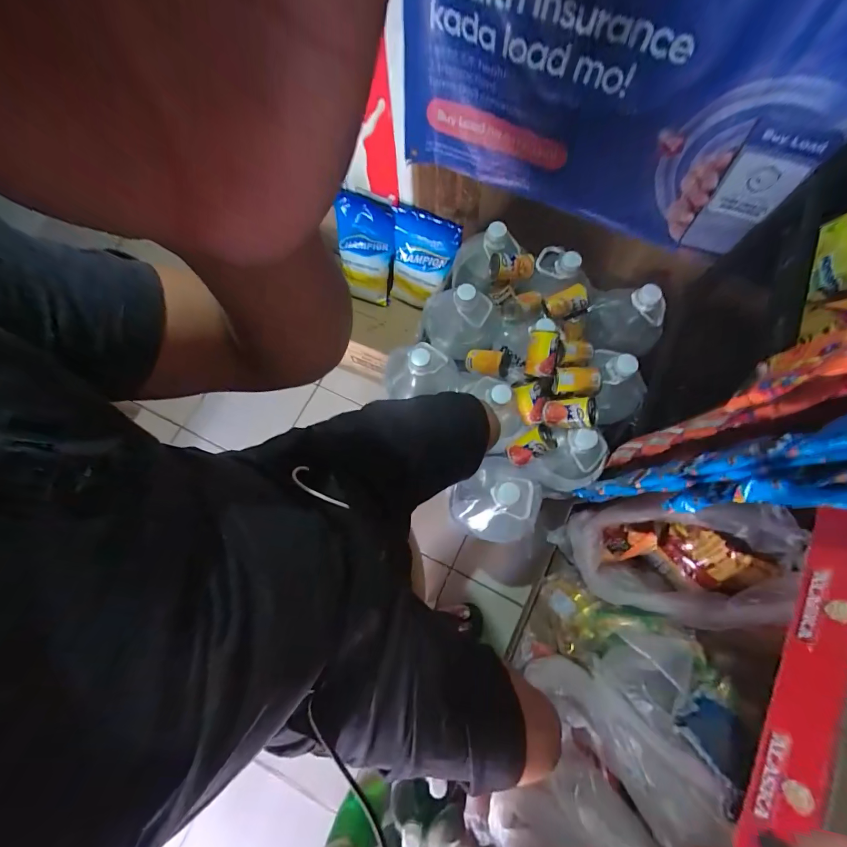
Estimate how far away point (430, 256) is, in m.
1.006
